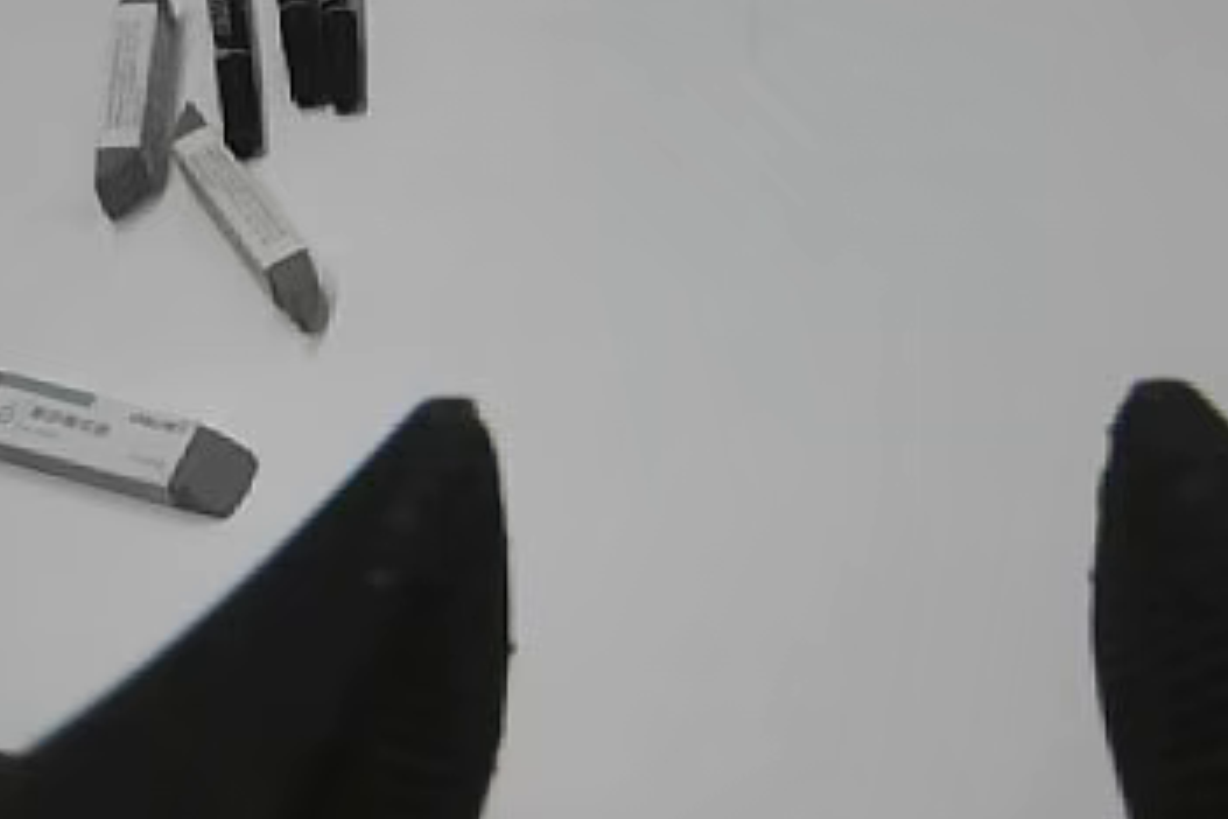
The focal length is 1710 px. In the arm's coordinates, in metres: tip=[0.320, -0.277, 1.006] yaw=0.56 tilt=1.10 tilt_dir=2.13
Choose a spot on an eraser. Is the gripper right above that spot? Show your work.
Eraser: pixel (57, 428)
Spot straight below the gripper: below the image
Offset right in the image ~ -0.147 m
Offset up in the image ~ 0.125 m
Image right, in the arm's axes = (cos(yaw), sin(yaw)) = (cos(0.56), sin(0.56)) = (0.847, 0.531)
Image up, in the arm's axes = (-sin(yaw), cos(yaw)) = (-0.531, 0.847)
Move = offset right * image right + offset up * image up = -0.147 * (0.847, 0.531) + 0.125 * (-0.531, 0.847) = (-0.191, 0.028) m
Target = tip + move = (0.320, -0.277) + (-0.191, 0.028) = (0.129, -0.249) m
Distance to move = sqrt((-0.191)**2 + 0.028**2) = 0.193 m
Lined up (within 0.02 m)? 0.193 >= 0.02, so no
